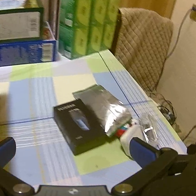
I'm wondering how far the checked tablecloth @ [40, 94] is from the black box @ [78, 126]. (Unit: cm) 18.6
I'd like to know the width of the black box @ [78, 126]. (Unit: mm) 91
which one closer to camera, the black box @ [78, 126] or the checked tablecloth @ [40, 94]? black box
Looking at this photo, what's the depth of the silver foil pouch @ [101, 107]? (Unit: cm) 43.3
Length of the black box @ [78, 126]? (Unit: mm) 132
